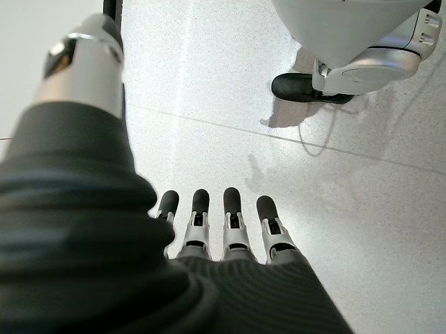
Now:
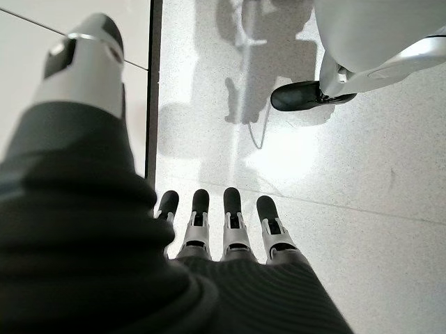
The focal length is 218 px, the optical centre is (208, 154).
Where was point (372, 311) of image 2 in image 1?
[289, 225]
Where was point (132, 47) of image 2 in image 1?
out of view
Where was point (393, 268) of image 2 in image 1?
[309, 186]
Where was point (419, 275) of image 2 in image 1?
[332, 195]
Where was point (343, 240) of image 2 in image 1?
[268, 159]
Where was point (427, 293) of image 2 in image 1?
[340, 213]
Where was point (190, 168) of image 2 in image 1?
[149, 94]
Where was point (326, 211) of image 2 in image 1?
[256, 134]
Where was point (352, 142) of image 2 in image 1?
[281, 68]
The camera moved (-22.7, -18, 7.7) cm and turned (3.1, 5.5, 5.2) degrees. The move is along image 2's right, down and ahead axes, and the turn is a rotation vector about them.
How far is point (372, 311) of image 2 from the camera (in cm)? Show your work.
Same point in image 1: (289, 225)
Lens distortion: too large to triangulate
Depth by eye ≈ 58.0 cm
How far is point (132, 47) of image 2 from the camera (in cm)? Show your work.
Same point in image 1: out of view, so can't triangulate
Depth by eye ≈ 50.1 cm
